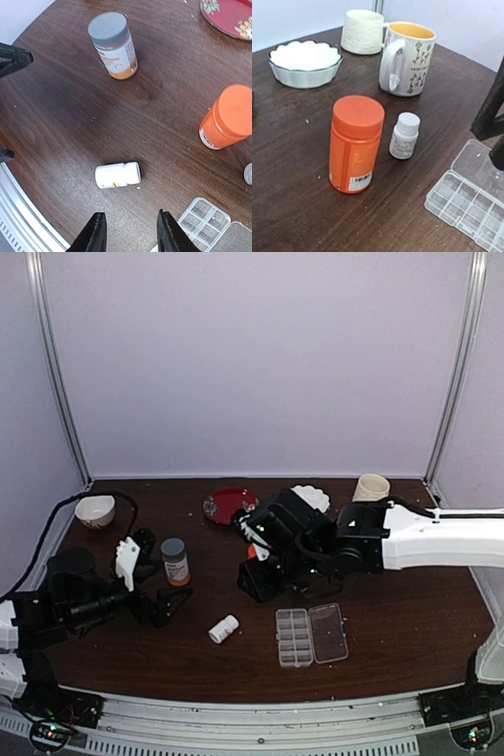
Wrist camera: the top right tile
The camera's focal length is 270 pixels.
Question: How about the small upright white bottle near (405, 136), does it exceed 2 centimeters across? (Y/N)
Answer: Y.

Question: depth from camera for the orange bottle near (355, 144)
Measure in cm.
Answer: 26.9

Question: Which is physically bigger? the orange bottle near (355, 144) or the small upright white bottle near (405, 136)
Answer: orange bottle

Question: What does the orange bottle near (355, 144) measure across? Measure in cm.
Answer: 5.0

